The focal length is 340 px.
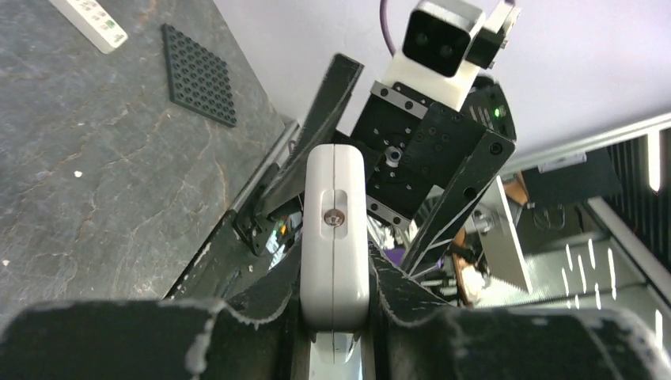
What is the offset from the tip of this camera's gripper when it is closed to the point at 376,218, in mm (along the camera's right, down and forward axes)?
(30, 3, 122)

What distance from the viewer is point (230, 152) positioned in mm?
560

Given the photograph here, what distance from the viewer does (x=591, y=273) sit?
4.164 m

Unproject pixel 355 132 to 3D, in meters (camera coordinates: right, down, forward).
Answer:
(0.012, -0.045, 0.265)

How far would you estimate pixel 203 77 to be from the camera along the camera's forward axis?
21.10 inches

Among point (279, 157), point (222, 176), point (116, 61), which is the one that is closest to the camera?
point (116, 61)

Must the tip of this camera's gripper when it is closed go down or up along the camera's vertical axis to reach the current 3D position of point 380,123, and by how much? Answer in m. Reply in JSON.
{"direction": "up", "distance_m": 0.070}

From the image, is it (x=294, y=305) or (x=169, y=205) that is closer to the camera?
(x=294, y=305)

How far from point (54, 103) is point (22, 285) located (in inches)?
6.78

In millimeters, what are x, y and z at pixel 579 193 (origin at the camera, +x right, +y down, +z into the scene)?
(649, 9, 917)

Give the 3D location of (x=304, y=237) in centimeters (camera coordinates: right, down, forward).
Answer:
(-0.9, 1.2, 8.8)

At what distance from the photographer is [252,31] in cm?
73.5

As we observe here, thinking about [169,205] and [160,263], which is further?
[169,205]

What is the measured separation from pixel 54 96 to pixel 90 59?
0.072 metres

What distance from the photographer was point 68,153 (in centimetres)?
32.2

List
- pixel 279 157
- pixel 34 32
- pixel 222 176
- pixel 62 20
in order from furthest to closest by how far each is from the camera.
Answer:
1. pixel 279 157
2. pixel 222 176
3. pixel 62 20
4. pixel 34 32

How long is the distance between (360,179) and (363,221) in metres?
0.012

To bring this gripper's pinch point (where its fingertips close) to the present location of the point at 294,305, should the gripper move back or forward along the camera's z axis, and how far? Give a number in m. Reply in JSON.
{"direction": "back", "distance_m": 0.073}

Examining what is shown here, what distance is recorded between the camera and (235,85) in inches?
24.93

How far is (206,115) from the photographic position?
52.5 cm

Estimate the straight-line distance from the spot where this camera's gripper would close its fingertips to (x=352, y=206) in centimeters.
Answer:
6.1

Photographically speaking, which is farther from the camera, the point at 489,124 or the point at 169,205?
the point at 169,205

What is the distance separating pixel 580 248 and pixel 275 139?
498.3 cm

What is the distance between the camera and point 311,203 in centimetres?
9.0

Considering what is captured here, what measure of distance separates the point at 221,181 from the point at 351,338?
46.7 centimetres

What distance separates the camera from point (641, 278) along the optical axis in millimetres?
3911

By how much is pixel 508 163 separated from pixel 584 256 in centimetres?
451.3
